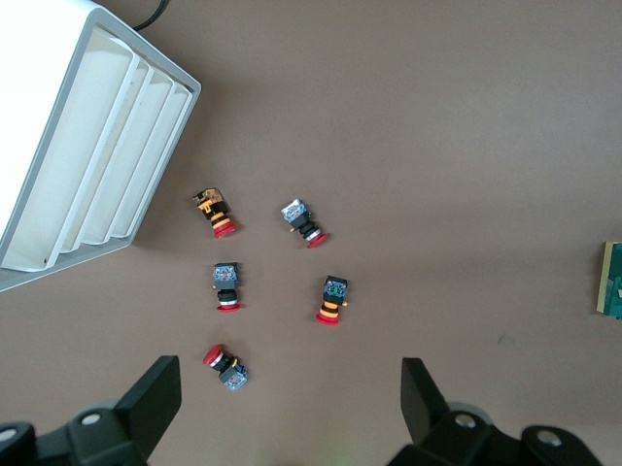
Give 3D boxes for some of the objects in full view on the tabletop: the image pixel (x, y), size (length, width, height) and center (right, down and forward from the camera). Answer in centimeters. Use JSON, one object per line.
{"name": "small toy figure", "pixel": [210, 201], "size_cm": [7.8, 3.8, 2.2], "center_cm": [-15.2, -3.3, 61.0]}
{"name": "small toy figure", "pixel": [296, 215], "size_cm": [7.9, 3.7, 2.1], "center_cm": [-1.2, -1.4, 61.1]}
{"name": "small toy figure", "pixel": [224, 275], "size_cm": [8.2, 3.8, 2.1], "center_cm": [-13.9, 9.0, 62.8]}

